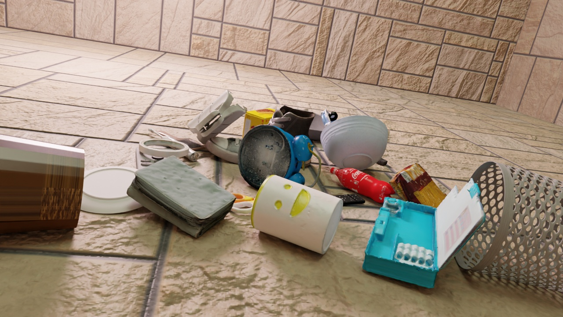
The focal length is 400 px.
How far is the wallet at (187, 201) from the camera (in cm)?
58.1
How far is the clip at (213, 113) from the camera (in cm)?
88.2
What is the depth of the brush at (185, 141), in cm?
90.9
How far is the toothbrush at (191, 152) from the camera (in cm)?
86.3
